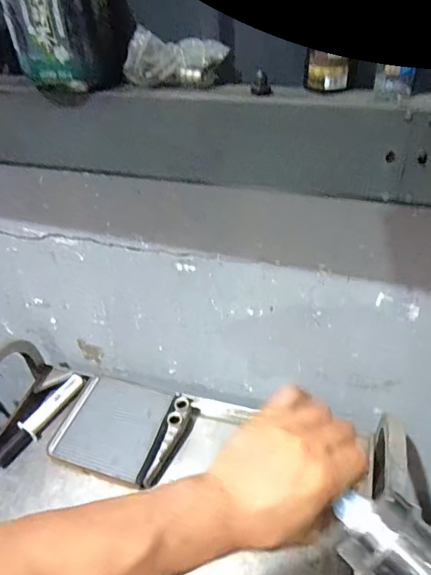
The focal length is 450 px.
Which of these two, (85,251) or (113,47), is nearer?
(113,47)

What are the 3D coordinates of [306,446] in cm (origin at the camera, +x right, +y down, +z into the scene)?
(6.5, 11.3, 32.1)

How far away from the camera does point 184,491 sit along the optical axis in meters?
0.31

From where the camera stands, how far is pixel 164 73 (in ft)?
1.61

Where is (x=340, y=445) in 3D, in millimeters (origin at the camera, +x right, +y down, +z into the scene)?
(94, 118, 337)

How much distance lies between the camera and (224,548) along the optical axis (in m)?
0.30

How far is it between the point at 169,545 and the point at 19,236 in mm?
685

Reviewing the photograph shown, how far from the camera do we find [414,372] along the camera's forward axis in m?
0.75

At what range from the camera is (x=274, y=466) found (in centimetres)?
31.2

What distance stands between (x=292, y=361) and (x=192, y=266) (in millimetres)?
259

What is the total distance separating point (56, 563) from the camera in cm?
26.0

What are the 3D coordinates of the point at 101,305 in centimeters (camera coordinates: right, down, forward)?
(-22.6, 3.6, 89.3)

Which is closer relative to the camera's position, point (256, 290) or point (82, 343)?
point (256, 290)

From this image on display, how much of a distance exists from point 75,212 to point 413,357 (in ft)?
1.97

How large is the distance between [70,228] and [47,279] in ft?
0.57

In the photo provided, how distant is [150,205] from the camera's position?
0.68 metres

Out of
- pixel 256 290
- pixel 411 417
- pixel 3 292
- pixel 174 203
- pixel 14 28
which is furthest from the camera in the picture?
pixel 3 292

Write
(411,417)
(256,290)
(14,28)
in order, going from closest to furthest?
1. (14,28)
2. (256,290)
3. (411,417)

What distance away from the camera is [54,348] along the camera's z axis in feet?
3.43

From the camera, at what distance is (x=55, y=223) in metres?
0.76

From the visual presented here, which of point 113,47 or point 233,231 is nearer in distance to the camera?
point 113,47

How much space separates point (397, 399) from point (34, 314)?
744 mm

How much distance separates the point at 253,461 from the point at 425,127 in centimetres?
34.3
